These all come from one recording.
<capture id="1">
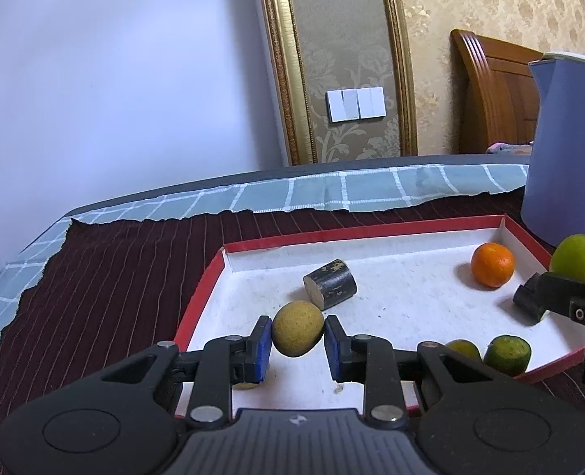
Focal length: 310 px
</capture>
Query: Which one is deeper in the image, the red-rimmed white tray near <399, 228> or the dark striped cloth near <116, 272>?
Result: The dark striped cloth.
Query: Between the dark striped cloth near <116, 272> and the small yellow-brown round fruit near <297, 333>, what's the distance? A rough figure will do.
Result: 334 mm.
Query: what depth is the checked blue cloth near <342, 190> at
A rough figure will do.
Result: 484 mm.
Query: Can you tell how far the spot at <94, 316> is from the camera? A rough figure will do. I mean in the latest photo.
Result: 290 mm.
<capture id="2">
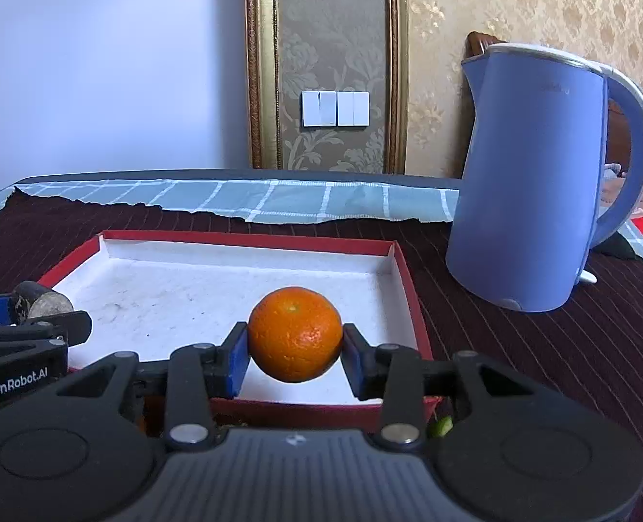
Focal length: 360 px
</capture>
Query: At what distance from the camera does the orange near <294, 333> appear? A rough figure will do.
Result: 127 mm.
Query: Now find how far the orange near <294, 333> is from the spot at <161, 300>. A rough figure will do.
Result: 217 mm.
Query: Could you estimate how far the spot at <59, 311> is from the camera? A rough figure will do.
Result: 155 mm.
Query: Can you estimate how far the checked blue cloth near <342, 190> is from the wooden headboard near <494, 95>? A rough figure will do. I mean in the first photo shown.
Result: 786 mm.
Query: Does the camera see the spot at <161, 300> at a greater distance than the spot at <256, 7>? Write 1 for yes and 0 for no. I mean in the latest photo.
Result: 0
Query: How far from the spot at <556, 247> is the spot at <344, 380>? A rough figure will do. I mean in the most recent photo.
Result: 214 mm.
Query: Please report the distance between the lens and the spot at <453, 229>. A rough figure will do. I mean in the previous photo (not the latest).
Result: 293 mm.
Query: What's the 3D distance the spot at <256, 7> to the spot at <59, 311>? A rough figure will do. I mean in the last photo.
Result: 804 mm.
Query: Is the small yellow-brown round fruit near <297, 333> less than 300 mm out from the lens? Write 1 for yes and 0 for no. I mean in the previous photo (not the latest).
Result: 1
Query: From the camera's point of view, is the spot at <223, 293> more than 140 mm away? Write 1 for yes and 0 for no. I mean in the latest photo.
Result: 1
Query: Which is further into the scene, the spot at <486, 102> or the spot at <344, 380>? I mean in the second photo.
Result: The spot at <486, 102>.
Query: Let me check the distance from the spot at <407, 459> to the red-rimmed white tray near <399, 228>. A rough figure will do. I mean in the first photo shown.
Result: 272 mm.
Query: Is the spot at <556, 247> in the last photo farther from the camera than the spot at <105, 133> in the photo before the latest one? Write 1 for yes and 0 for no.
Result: 0
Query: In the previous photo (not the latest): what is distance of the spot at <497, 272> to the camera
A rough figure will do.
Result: 223 mm.
